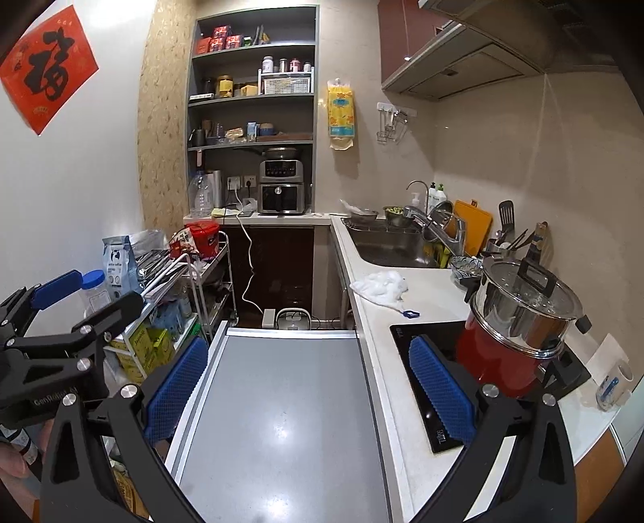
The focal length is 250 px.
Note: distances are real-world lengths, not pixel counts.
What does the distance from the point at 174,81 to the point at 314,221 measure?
1165 mm

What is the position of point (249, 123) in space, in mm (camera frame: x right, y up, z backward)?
(-349, 851, -1210)

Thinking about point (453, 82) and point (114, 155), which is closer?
point (114, 155)

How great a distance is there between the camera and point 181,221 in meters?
1.310

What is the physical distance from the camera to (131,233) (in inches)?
30.73

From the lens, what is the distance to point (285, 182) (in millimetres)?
1283

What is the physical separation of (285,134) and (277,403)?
135.7 centimetres

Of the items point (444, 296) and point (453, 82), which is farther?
point (453, 82)

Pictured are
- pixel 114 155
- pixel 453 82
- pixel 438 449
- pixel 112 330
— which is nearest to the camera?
pixel 112 330

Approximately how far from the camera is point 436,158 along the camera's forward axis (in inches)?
47.82

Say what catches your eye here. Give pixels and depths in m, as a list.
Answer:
- crumpled white trash [382, 286]: 0.625 m
- white counter [434, 305]: 0.571 m

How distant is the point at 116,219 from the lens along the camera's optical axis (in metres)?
0.677

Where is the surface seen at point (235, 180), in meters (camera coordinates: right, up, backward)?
(-0.493, 0.604, -1.515)

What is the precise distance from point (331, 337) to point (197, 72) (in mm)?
1681

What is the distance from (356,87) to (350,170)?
49.7cm

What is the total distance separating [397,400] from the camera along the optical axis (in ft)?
1.084

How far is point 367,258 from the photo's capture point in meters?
1.238

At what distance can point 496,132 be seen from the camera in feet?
2.205
